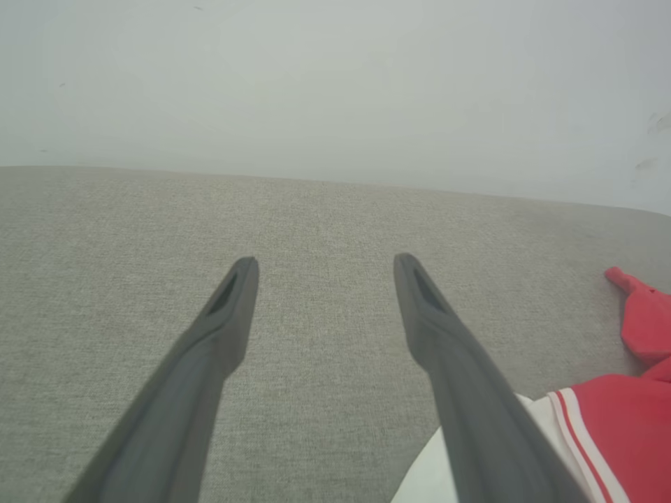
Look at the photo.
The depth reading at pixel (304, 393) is 20.9 cm.
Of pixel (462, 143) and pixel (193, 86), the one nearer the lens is pixel (193, 86).
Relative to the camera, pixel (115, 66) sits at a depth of 48.8 cm.
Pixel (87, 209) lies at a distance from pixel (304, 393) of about 28.4 cm.
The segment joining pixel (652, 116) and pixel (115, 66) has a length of 92.9 cm.
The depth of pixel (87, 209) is 33.1 cm.
